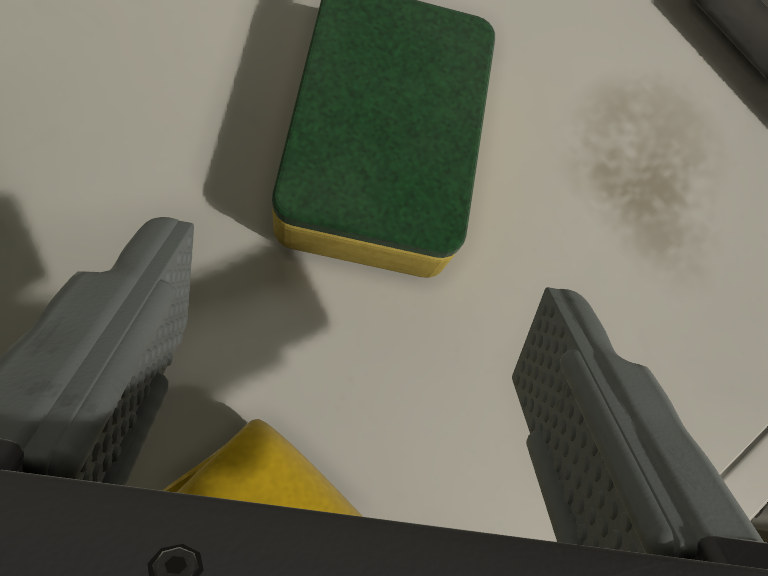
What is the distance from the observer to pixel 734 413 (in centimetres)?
23.9

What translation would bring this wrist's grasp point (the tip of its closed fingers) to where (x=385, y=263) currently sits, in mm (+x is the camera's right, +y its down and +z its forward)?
(5, -13, 71)

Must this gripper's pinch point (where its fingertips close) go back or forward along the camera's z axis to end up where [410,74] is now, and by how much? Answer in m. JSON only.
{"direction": "forward", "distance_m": 0.067}

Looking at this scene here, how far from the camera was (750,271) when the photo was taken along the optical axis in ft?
0.844

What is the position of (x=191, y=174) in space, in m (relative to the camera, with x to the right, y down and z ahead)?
(-0.071, -0.042, 0.232)

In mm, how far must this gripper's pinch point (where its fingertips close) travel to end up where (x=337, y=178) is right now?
66

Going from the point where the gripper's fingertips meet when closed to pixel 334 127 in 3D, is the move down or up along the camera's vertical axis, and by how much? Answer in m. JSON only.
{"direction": "up", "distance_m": 0.058}

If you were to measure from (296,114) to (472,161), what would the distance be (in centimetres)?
6.1

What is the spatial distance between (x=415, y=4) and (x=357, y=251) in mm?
93

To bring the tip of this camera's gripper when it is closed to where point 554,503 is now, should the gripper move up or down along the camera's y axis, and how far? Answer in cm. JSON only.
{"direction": "down", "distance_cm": 3.7}

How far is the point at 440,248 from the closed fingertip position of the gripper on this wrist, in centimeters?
5.9

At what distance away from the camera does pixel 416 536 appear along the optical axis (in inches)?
2.57

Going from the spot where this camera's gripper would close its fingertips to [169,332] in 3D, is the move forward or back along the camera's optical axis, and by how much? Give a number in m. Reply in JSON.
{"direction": "back", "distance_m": 0.020}

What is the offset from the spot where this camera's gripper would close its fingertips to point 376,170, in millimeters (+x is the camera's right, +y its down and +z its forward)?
(2, -43, 55)

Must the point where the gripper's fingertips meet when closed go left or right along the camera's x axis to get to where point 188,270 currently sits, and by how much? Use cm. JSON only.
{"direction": "left", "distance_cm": 3.9}

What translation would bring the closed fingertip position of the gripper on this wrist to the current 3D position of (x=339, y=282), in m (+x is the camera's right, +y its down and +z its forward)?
(-0.011, -0.006, 0.076)

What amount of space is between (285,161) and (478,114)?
0.229ft

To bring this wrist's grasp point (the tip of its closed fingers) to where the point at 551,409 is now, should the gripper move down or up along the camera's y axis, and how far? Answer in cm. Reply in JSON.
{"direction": "down", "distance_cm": 2.2}

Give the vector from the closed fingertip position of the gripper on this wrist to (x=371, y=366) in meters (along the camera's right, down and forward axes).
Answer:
(0.000, 0.024, 0.069)

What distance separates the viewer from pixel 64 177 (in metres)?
0.224
